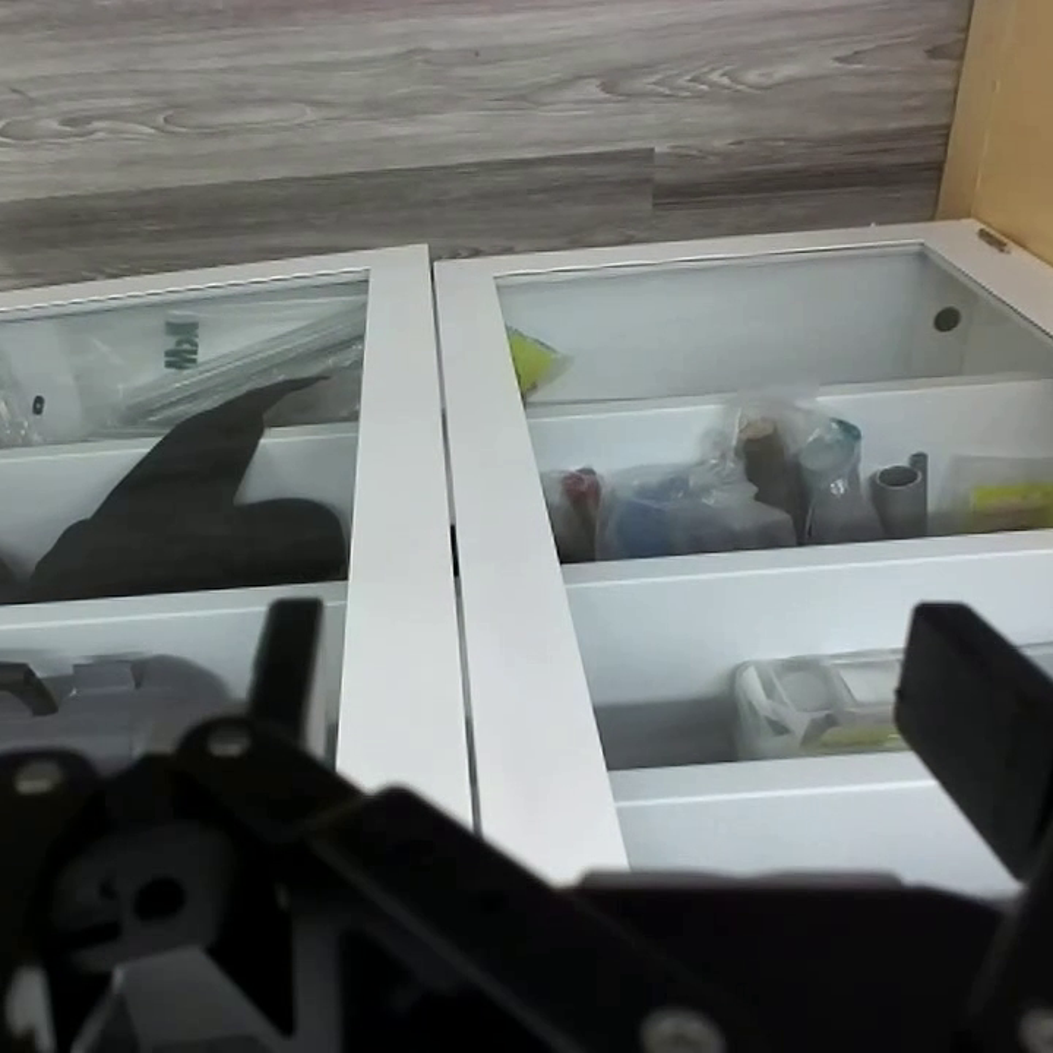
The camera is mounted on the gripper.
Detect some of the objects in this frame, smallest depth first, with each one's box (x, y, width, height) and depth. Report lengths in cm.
clear plastic bag: [595, 461, 201, 99], 92.3 cm
black fabric item: [28, 377, 319, 224], 93.5 cm
clear plastic bag: [709, 389, 122, 148], 96.6 cm
clear plastic bag: [541, 467, 62, 96], 98.7 cm
gray cylindrical tube: [870, 465, 57, 75], 99.9 cm
clear plastic bag: [116, 303, 251, 124], 118.2 cm
yellow package: [506, 328, 61, 70], 124.2 cm

